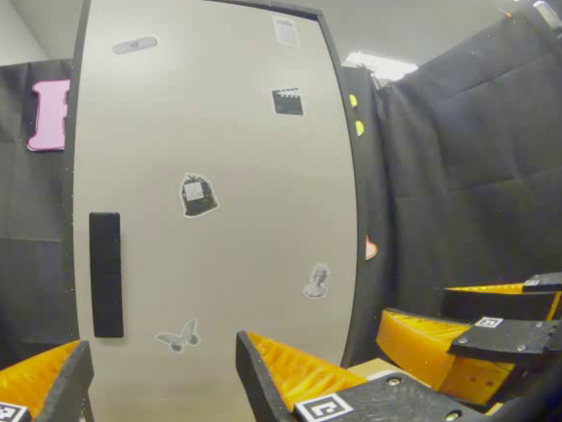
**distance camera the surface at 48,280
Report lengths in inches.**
Approximately 29.4 inches.

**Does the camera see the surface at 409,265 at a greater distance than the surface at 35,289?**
Yes.

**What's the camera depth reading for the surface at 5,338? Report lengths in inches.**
Approximately 25.0 inches.

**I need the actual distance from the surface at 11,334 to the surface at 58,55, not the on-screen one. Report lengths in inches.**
Approximately 125.8 inches.

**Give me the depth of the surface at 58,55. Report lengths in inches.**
Approximately 88.4 inches.

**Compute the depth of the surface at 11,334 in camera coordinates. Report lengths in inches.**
Approximately 25.6 inches.

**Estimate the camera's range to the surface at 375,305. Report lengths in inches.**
Approximately 38.1 inches.

